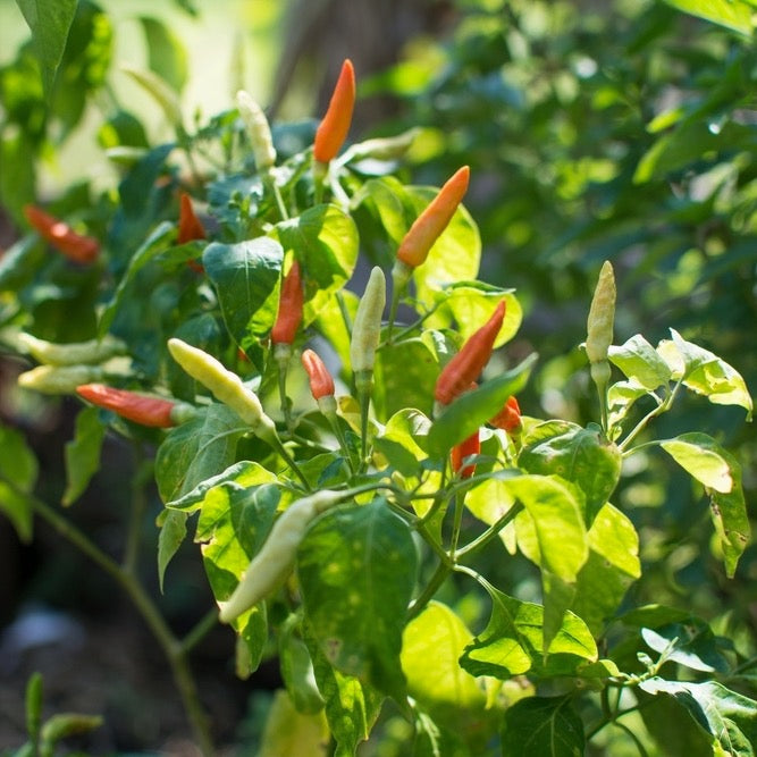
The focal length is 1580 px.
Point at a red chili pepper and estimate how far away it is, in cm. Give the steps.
Position in the image: (469, 359)
Edge pixels: (439, 402), (504, 301)
Span in the image = √((504 - 439)² + (402 - 301)²) = 120 px
Physical span ≈ 3.5 cm
Distance = focal length × physical span / span in the image = 1580 × 3.5 / 120 = 46.1 cm
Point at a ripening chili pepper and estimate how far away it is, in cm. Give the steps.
Position in the image: (276, 554)
Edge pixels: (224, 622), (326, 489)
Span in the image = √((326 - 224)² + (622 - 489)²) = 168 px
Physical span ≈ 4.3 cm
Distance = focal length × physical span / span in the image = 1580 × 4.3 / 168 = 40.4 cm
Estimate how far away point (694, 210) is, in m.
0.656
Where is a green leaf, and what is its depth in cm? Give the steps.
Position in the image: (359, 589)
Edge pixels: (350, 507), (370, 684)
Span in the image = √((370 - 350)² + (684 - 507)²) = 178 px
Physical span ≈ 4.6 cm
Distance = focal length × physical span / span in the image = 1580 × 4.6 / 178 = 40.8 cm
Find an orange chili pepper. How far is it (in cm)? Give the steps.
Position in the image: (132, 405)
Edge pixels: (76, 388), (177, 419)
Span in the image = √((177 - 76)² + (419 - 388)²) = 106 px
Physical span ≈ 3.4 cm
Distance = focal length × physical span / span in the image = 1580 × 3.4 / 106 = 50.7 cm
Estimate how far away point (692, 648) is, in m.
0.514
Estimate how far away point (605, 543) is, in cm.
47.6
